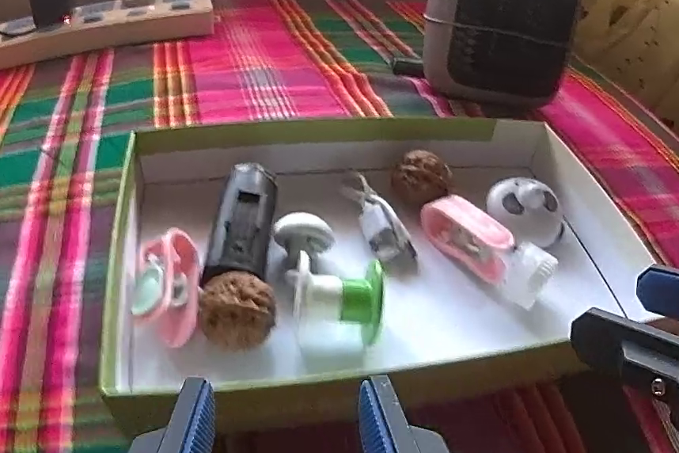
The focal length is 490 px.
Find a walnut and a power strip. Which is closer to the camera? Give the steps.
Walnut: pixel (234, 304), depth ≈ 17.4 cm
Power strip: pixel (176, 15), depth ≈ 38.8 cm
Depths: 17.4 < 38.8
Closer: walnut
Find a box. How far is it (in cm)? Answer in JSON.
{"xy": [449, 340], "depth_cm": 19.5}
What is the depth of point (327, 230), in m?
0.206
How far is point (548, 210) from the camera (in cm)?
23.0
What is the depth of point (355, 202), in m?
0.250
